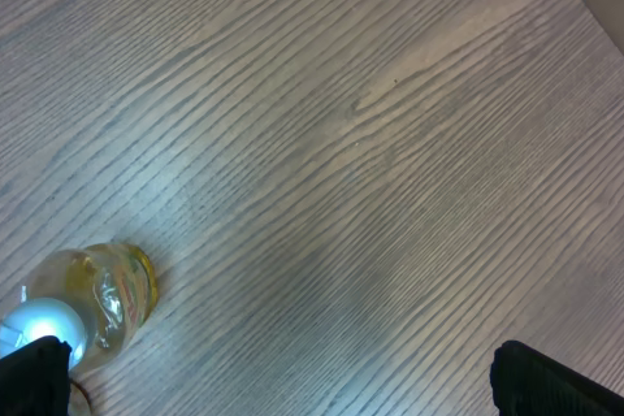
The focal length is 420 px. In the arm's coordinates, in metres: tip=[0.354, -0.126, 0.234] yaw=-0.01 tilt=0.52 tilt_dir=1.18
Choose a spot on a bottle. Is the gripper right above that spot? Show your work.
Bottle: at (89, 291)
Where the gripper would land: (228, 266)
Offset right in the image ≈ -0.070 m
Offset up in the image ≈ 0.000 m
Image right, in the arm's axes = (cos(yaw), sin(yaw)) = (cos(-0.01), sin(-0.01)) = (1.000, -0.010)
Image up, in the arm's axes = (-sin(yaw), cos(yaw)) = (0.010, 1.000)
Move = offset right × image right + offset up × image up = -0.070 × (1.000, -0.010) + 0.000 × (0.010, 1.000) = (-0.070, 0.001) m
Target = tip + move = (0.354, -0.126) + (-0.070, 0.001) = (0.284, -0.125) m
Length of the move = √((-0.070)² + 0.001²) = 0.070 m
Lined up (within 0.02 m)? 0.070 ≥ 0.02, so no
